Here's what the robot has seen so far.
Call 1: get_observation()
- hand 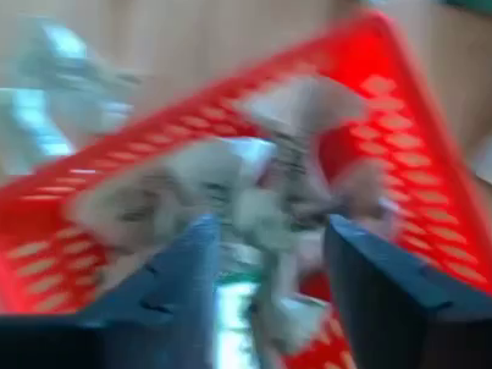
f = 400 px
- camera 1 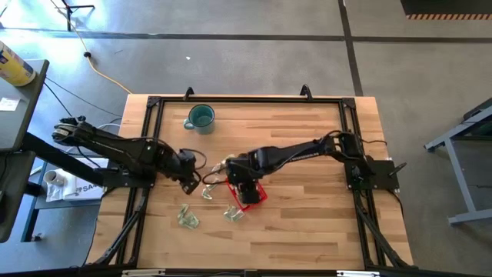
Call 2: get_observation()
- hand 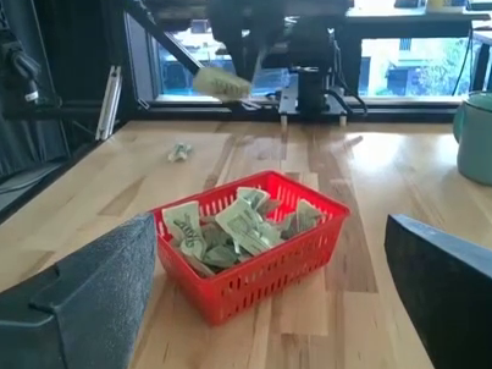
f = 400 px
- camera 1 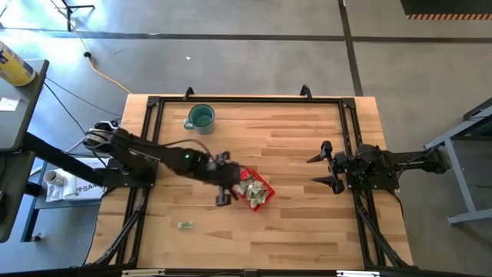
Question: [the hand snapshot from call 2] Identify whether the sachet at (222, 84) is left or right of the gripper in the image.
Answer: The answer is left.

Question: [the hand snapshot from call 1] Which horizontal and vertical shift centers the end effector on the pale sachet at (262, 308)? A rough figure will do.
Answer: It needs 1 millimeter to the left and 46 millimeters down.

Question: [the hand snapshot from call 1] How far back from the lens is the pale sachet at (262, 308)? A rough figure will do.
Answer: 146 millimeters, roughly.

